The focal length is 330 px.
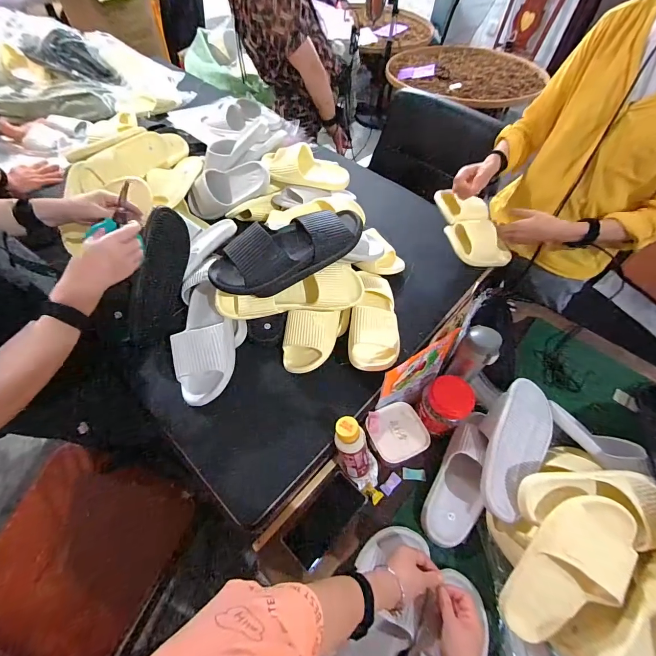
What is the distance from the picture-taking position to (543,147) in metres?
0.815

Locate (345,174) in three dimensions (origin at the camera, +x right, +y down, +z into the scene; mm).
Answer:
(47, -421, 903)

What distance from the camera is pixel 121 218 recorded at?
53.0cm

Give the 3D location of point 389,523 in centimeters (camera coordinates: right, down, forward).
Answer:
(11.8, 37.2, 64.5)

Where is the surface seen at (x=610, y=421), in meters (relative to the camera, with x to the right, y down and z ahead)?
(0.629, 0.207, 0.753)

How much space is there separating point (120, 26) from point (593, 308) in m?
2.894

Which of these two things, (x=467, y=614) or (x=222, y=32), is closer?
(x=467, y=614)

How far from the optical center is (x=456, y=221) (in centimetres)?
80.9

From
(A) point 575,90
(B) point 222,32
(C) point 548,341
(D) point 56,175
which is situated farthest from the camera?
(B) point 222,32

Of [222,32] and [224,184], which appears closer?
[224,184]

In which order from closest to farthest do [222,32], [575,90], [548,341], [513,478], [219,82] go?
[513,478]
[575,90]
[548,341]
[219,82]
[222,32]

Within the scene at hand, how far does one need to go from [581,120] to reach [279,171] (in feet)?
2.312

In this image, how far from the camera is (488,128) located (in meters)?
1.109

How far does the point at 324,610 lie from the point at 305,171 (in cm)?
90.6

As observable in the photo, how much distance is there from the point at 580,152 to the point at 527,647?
36.99 inches

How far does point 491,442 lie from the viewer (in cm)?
63.3

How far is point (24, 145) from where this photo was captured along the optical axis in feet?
3.491

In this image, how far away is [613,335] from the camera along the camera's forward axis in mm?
1364

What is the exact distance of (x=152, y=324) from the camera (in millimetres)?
691

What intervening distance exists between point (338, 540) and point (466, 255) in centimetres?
66.6

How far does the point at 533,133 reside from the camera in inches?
32.70

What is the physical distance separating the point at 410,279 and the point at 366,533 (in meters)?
0.575

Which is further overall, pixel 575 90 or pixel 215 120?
pixel 215 120
